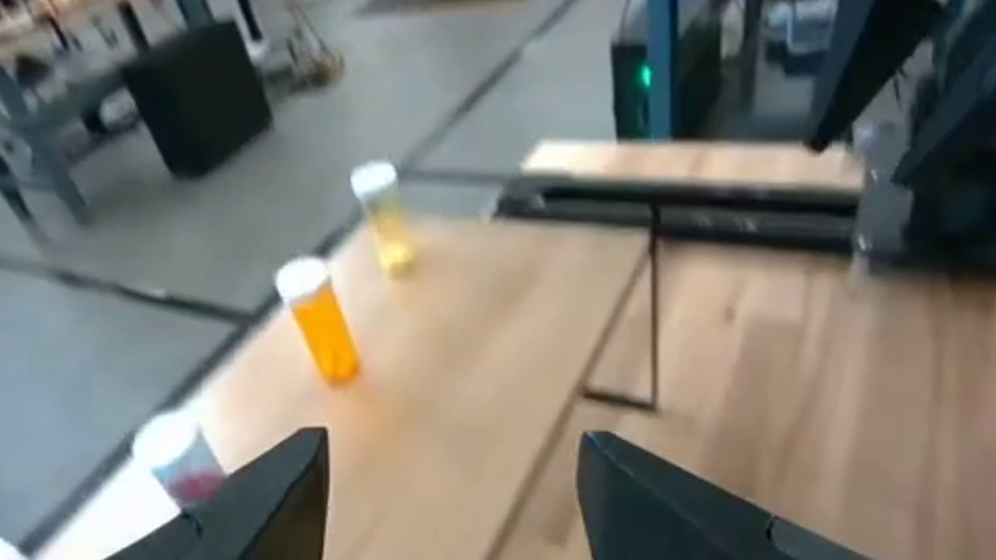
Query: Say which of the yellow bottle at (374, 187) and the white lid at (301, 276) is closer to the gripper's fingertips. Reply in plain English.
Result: The white lid is nearest.
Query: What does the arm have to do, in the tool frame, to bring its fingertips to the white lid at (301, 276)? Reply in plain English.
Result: It's 0.061 m left, 0.024 m down and 0.219 m forward in the gripper's frame.
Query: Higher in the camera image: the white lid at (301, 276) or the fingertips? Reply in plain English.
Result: The white lid at (301, 276) is higher in the camera image.
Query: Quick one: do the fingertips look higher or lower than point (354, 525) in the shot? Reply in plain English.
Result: In the shot, the fingertips appear higher than point (354, 525).
